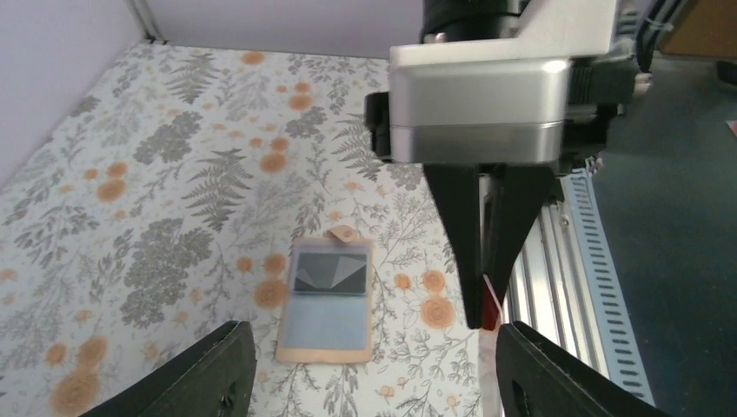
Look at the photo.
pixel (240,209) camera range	0.53 meters
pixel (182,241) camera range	0.50 meters
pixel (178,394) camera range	0.06 meters
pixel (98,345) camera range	0.42 meters
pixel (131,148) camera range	0.60 meters
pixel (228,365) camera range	0.08 meters
